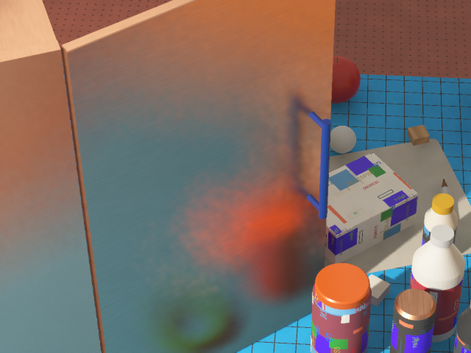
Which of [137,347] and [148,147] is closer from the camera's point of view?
[148,147]

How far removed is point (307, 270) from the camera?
1878 millimetres

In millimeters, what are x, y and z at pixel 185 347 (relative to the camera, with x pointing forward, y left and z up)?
(1823, 66, -223)

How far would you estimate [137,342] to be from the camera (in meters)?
1.757

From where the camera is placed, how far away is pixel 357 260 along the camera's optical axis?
201.7cm

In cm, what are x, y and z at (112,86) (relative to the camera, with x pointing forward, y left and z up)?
(146.4, 12.8, 9.4)

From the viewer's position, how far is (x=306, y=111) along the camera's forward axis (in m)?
1.672

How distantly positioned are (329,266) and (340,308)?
64 millimetres

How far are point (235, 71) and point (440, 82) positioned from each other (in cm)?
81.1

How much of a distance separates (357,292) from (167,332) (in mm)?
248

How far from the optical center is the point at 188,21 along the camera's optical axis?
1.470 metres

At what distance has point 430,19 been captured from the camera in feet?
11.395

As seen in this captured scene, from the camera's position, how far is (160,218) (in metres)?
1.637

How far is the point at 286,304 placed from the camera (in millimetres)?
1898

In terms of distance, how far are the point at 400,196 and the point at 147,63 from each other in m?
0.655

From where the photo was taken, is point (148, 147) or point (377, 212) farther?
point (377, 212)

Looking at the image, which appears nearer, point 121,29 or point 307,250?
point 121,29
